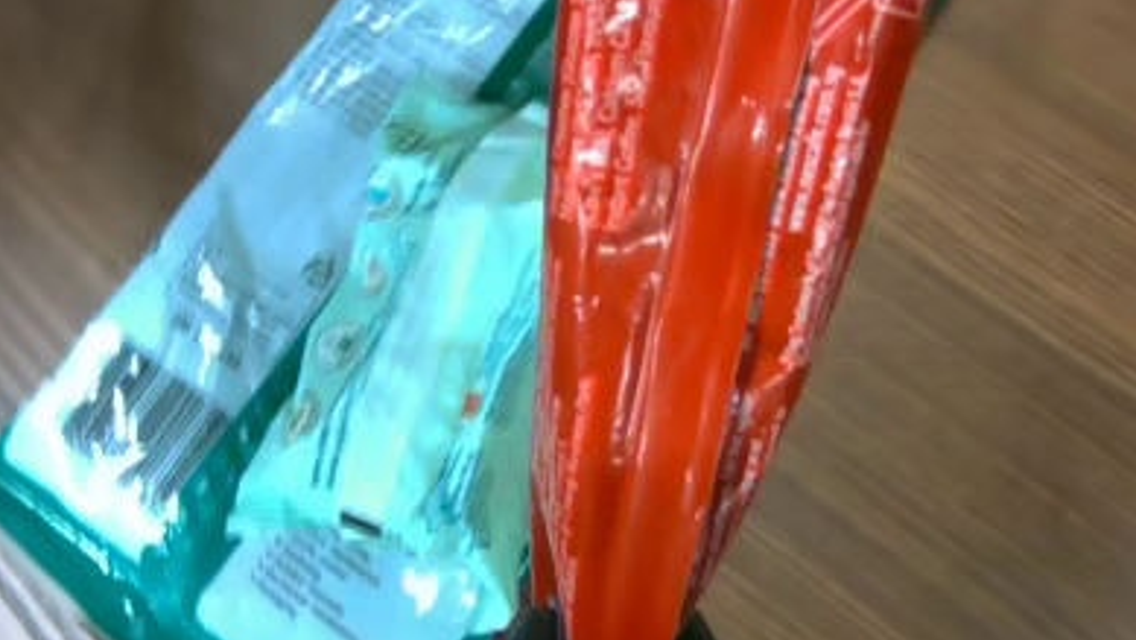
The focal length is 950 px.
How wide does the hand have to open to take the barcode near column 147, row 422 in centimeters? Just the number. 3.3
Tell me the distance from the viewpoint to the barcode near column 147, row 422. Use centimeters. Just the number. 24.2
